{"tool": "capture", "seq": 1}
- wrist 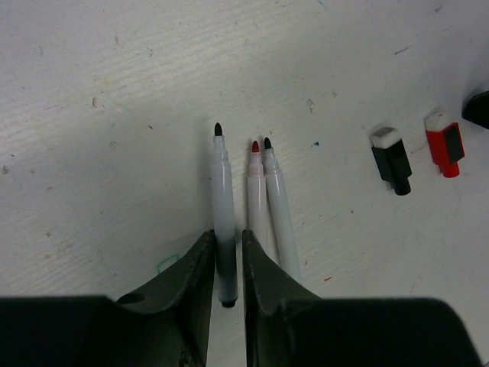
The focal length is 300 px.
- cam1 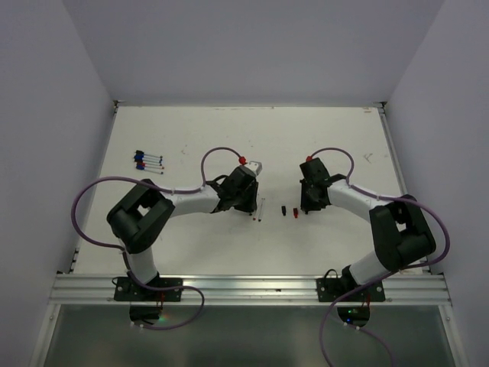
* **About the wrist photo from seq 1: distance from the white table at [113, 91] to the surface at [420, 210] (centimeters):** 19
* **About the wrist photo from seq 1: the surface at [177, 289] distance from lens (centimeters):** 8
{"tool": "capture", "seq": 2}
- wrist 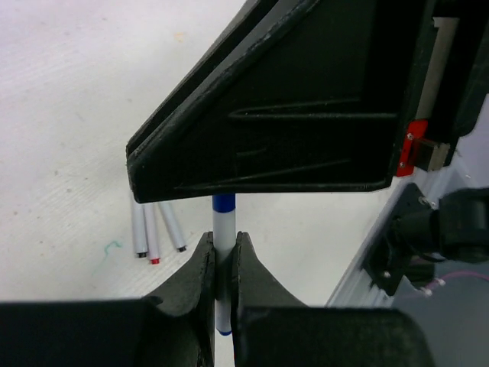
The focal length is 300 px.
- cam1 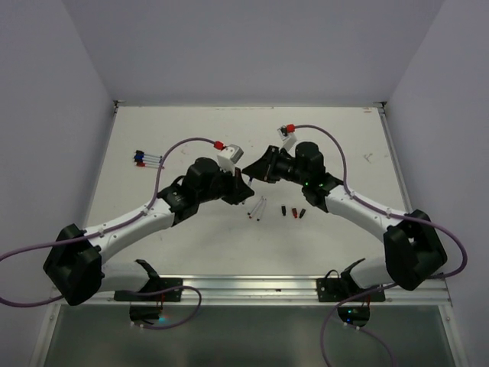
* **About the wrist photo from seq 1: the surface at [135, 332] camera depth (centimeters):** 4
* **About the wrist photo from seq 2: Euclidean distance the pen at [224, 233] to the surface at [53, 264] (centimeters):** 21
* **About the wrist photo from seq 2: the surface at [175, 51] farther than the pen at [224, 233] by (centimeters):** 24
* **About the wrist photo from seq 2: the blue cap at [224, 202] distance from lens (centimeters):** 10
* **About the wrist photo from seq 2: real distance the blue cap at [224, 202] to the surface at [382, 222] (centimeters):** 42
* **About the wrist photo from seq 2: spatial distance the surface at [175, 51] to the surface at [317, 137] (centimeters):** 31
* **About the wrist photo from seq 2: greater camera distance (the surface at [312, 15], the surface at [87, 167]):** surface at [87, 167]
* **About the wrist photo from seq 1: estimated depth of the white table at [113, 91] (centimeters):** 12
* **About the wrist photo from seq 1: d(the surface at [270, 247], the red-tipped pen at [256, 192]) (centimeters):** 3
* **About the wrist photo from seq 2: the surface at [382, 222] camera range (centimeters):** 46
